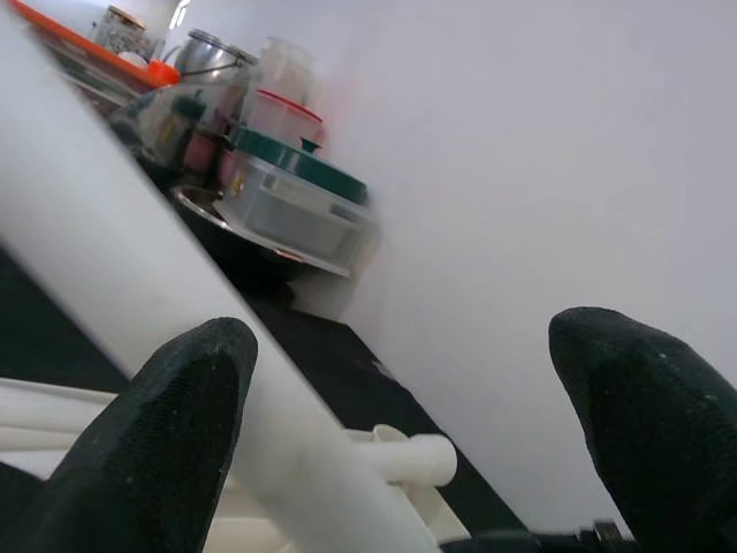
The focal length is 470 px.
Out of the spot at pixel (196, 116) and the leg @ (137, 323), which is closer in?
leg @ (137, 323)
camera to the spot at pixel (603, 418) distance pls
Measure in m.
0.083
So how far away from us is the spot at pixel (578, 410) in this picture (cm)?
9.2
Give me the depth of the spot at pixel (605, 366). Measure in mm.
82
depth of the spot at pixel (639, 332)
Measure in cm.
8.1
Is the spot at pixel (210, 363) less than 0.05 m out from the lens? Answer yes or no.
No
